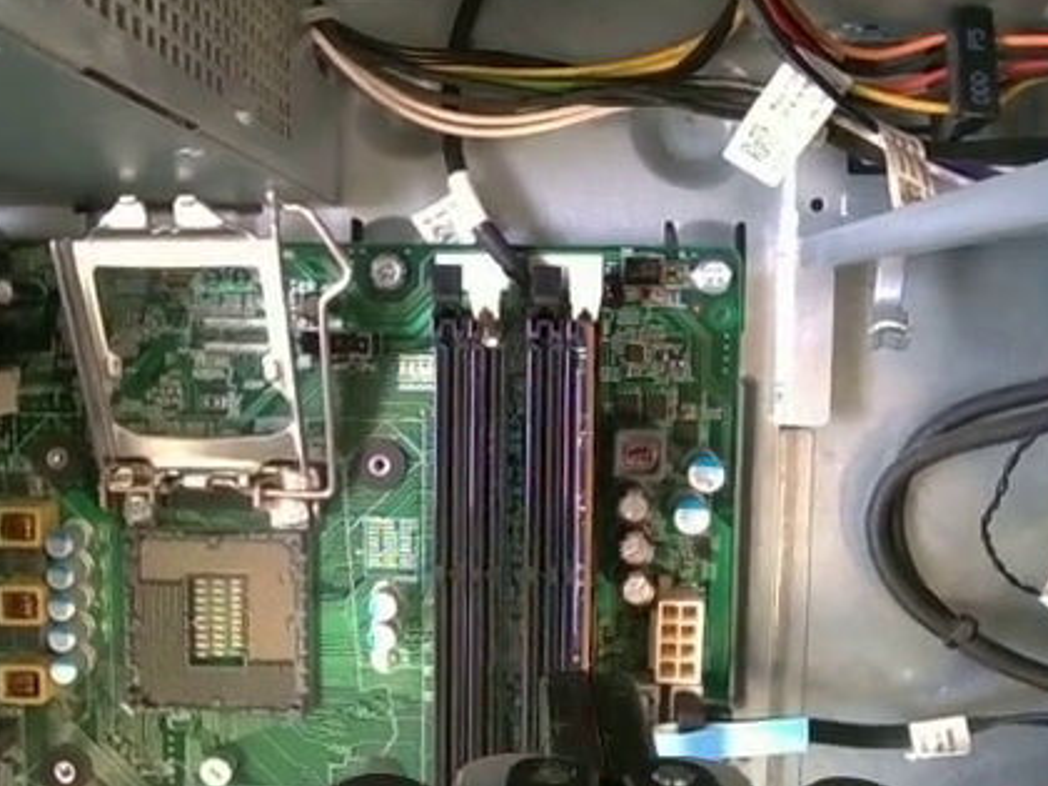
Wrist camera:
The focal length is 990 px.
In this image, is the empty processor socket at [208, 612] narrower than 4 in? yes
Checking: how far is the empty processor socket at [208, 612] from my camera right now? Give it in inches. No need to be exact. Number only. 9
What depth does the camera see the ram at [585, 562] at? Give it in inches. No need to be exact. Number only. 8
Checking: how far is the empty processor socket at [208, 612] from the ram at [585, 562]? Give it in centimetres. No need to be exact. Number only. 9
